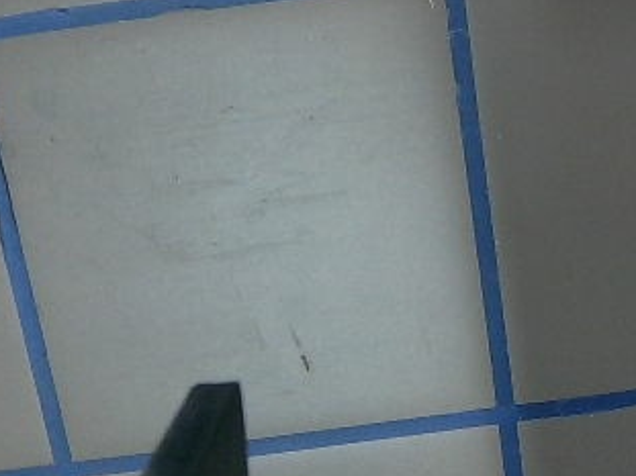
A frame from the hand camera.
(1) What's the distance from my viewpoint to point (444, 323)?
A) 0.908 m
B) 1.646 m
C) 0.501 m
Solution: C
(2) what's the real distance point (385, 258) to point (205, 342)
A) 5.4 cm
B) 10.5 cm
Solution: B
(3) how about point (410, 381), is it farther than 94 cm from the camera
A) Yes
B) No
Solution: B
